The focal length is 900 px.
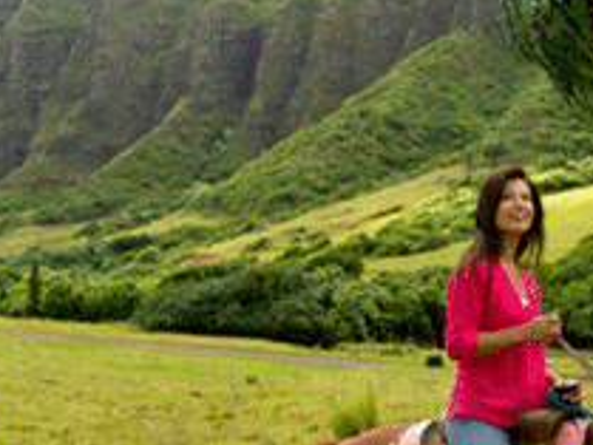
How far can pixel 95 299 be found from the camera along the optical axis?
58.4 m

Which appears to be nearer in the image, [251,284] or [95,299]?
[251,284]

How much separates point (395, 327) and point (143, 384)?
20.1m

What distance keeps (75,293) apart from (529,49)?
52.4m

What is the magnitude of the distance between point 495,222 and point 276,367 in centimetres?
2959

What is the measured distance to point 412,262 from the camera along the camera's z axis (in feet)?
199

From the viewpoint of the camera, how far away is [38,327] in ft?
170

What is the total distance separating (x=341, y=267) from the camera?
5574 cm

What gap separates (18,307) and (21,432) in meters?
44.2

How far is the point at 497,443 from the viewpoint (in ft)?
13.8

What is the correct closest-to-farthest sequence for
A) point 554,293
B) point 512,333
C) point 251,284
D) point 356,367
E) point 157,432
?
point 512,333
point 157,432
point 356,367
point 554,293
point 251,284

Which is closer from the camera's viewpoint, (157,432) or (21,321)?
(157,432)

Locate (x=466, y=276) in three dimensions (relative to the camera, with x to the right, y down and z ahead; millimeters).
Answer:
(795, 263, 4289)

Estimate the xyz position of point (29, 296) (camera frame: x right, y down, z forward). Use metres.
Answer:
(-18.76, 5.22, 61.55)

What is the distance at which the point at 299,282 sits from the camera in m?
48.8

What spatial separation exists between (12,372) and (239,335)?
19446mm

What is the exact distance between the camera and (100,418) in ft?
69.6

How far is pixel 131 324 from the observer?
176 ft

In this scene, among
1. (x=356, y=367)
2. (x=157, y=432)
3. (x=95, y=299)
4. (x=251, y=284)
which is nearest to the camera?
(x=157, y=432)

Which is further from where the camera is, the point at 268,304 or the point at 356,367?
the point at 268,304

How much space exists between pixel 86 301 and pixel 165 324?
413 inches

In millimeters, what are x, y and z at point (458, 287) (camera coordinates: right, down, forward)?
(756, 317, 4290)

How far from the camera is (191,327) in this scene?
50.0m
